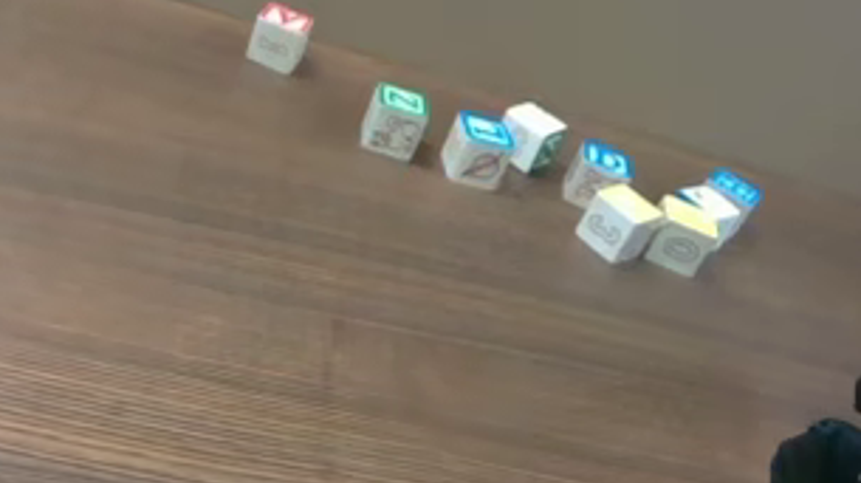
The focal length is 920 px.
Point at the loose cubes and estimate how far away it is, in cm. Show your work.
Pixel: (537, 142)
Endpoints: (534, 103), (534, 173)
Span in pixels = 173 - 103 = 70 px
Real span: about 4.5 cm
Depth = focal length * real span / span in pixels = 920 * 4.5 / 70 = 59.1 cm
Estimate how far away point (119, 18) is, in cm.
56.2
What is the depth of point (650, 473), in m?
0.371
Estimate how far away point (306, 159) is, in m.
0.493
